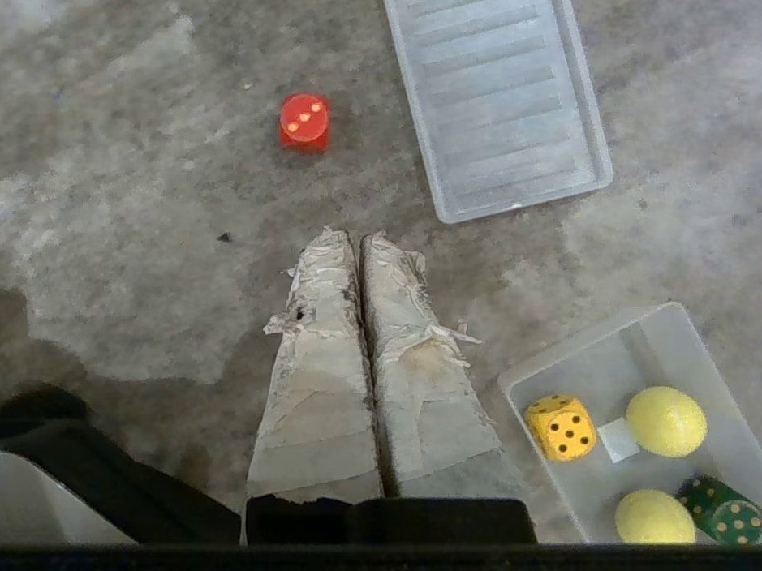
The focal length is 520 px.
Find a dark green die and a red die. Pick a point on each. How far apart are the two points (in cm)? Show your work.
Dark green die: at (725, 513), depth ≈ 47.9 cm
Red die: at (306, 109), depth ≈ 50.9 cm
Difference in the image plane ≈ 54.8 cm
Depth difference = 50.9 − 47.9 = 3.0 cm
Straight-line distance = √(difference in the image plane² + depth difference²) = √(54.8² + 3.0²) = 54.9 cm
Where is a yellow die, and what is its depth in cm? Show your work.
Pixel: (558, 419)
Opposite edges: (536, 440), (588, 414)
Size in pixels = √((588 − 536)² + (440 − 414)²) = 58 px
Actual size ≈ 5.6 cm
Distance = focal length × actual size / size in pixels = 520 × 5.6 / 58 = 50.2 cm
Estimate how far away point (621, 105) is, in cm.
53.5
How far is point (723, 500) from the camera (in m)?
0.482
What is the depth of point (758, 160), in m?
0.526
